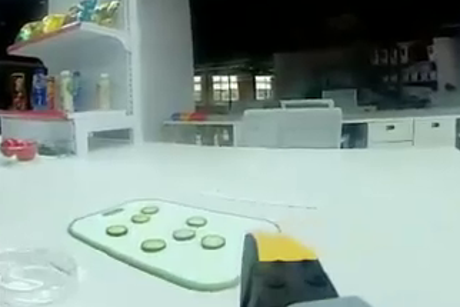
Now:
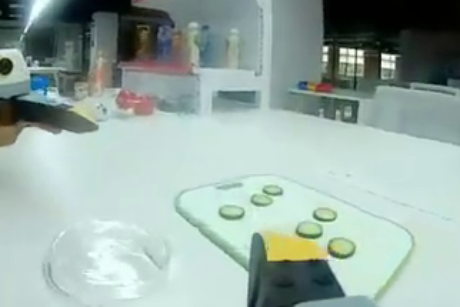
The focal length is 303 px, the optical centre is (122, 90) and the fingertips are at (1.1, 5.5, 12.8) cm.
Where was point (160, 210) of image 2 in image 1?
[57, 235]
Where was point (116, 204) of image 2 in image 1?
[15, 234]
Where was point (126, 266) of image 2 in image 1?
[36, 277]
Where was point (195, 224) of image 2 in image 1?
[88, 243]
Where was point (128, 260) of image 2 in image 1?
[38, 273]
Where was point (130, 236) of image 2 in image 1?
[35, 255]
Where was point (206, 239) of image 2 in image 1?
[100, 251]
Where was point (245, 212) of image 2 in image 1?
[127, 229]
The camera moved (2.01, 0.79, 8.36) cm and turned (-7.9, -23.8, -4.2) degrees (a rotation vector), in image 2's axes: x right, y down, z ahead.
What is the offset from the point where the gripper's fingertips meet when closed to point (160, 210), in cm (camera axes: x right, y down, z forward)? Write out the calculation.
Match in image 1: (57, 235)
Lens distortion: too large to triangulate
Estimated depth ≈ 34.7 cm
Right of the camera ≈ 4.6 cm
Down from the camera ≈ 14.6 cm
Offset = (right, down, depth) − fingertips = (4.6, 14.6, 34.7) − (1.1, 5.5, 12.8) = (3.5, 9.1, 21.9) cm
Between the fingers? no
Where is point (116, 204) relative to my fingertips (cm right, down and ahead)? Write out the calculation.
Match in image 1: (15, 234)
Lens distortion: too large to triangulate
Estimated depth ≈ 36.1 cm
Right of the camera ≈ -0.8 cm
Down from the camera ≈ 14.4 cm
Offset = (right, down, depth) − fingertips = (-0.8, 14.4, 36.1) − (1.1, 5.5, 12.8) = (-1.9, 8.9, 23.3) cm
Between the fingers? no
